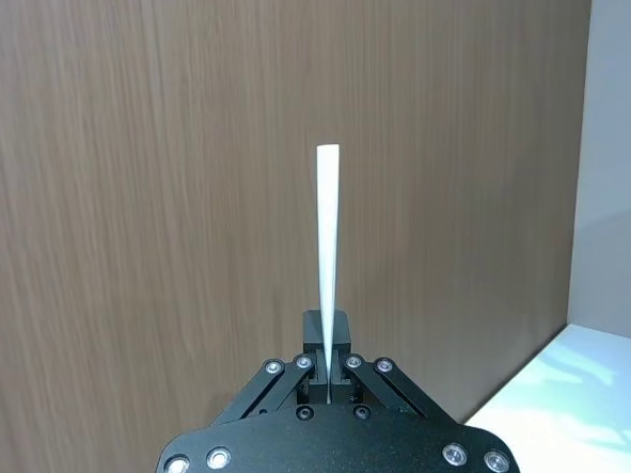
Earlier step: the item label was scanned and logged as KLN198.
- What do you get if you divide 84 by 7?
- Dividing 84 by 7 gives 12.
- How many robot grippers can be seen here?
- There is one gripper.
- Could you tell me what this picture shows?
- A black gripper with silver screws holds a thin white strip-like object upright in front of a brown wood-grain surface, with a pale surface off to the right.
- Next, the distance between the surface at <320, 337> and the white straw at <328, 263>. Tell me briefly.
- Estimated: 2.8 cm.
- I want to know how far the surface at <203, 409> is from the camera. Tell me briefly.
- That's 27.4 cm.
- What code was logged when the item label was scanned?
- KLN198
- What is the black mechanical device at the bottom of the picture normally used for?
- It is normally used for gripping and holding objects.
